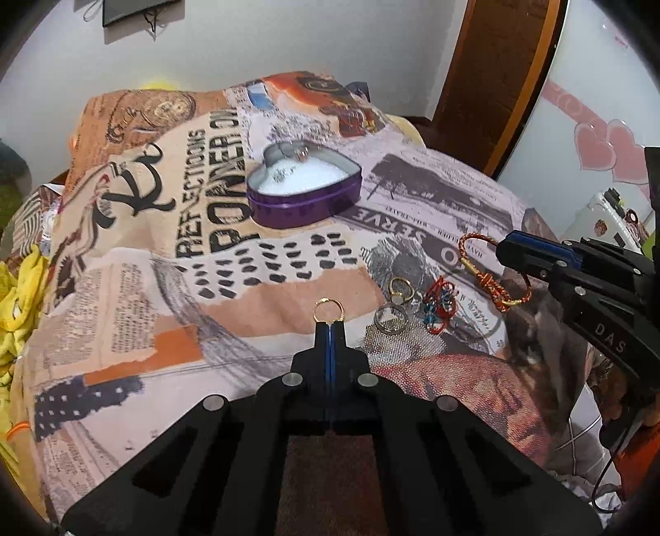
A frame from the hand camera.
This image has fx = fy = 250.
By what amount is pixel (x=216, y=95) deeper than pixel (x=232, y=162)?

29.3 cm

I'm wondering how far pixel (x=323, y=161) is from pixel (x=210, y=217).

12.0 cm

Check which of pixel (x=210, y=217) and pixel (x=454, y=116) is farther from the camera.

Pixel (x=454, y=116)

For this image, is pixel (x=150, y=265) less than 6 cm away from the camera?

No

Could you estimate how far pixel (x=241, y=417) is from the camera?

6.5 cm

I'm checking: pixel (x=323, y=161) further than 10 cm from the camera?

Yes

Determine the distance from pixel (x=150, y=265) to pixel (x=232, y=162).

15.6 cm

